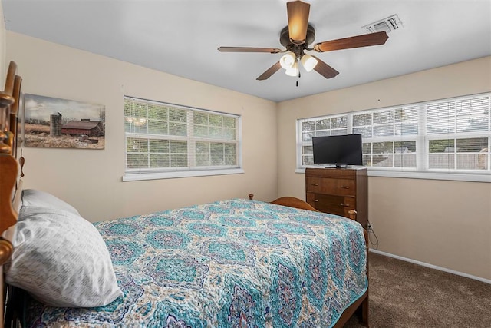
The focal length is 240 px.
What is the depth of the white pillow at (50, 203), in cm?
139.1
